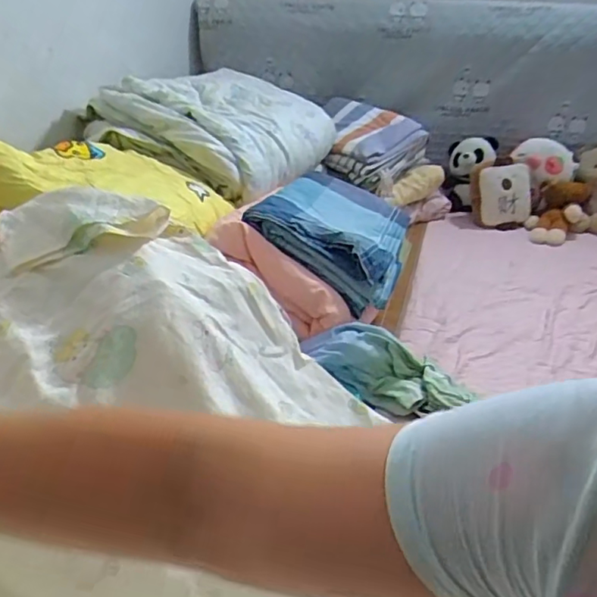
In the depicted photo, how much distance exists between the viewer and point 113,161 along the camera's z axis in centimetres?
104.3

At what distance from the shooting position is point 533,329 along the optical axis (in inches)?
46.87

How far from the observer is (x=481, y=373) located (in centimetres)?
105.0

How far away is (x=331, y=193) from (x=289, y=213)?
0.807 feet

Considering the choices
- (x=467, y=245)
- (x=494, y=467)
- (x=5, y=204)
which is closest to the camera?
(x=494, y=467)

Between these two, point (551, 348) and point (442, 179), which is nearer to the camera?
point (551, 348)

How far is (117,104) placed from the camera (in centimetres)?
123.0

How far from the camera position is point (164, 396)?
0.533m

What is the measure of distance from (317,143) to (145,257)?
3.259 ft

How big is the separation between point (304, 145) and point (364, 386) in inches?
28.64

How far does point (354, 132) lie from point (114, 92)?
0.689 m

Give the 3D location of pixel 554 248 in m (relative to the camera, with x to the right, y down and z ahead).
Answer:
(0.720, -0.140, 1.583)

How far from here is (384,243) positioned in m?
1.138

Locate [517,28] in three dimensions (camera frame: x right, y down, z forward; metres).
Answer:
(0.649, -0.799, 1.664)

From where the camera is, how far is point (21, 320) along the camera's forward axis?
53.5 cm

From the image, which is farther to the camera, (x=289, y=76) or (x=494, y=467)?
(x=289, y=76)

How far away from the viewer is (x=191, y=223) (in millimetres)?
993

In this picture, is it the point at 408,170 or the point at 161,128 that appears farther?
the point at 408,170

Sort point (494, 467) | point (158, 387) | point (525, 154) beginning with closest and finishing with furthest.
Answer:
1. point (494, 467)
2. point (158, 387)
3. point (525, 154)

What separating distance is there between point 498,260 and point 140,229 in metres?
1.150

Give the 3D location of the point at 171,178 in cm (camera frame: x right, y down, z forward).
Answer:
(-24.1, -22.8, 106.9)

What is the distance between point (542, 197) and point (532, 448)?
1706mm

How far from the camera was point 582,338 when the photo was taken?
1.172 m
